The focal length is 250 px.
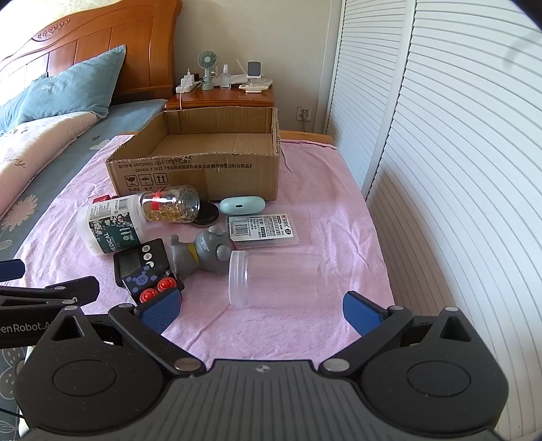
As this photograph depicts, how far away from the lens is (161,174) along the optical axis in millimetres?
318

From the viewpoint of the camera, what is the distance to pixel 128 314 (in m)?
0.078

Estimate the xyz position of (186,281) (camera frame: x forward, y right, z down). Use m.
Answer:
(0.261, -0.083, 0.052)

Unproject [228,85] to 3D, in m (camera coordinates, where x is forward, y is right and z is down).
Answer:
(1.079, -0.169, -0.724)

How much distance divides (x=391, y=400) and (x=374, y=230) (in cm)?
31.8

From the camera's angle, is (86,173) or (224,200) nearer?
(224,200)

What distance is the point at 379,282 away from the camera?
0.871 feet

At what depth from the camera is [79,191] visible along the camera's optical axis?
376 millimetres

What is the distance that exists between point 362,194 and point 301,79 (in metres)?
0.838

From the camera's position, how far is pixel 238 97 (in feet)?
3.174

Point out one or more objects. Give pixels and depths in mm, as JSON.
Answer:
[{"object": "pink cloth", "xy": [322, 210], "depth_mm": 355}, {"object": "cardboard box", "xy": [203, 163], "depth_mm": 308}]

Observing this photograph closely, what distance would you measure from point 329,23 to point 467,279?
1317 mm

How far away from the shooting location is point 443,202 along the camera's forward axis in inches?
15.14

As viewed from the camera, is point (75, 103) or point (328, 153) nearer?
point (328, 153)

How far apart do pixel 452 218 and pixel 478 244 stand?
8.2 centimetres

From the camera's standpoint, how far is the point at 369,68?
70.4 centimetres

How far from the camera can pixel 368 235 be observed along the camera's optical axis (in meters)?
0.315

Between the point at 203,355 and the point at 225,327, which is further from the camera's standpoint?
the point at 225,327
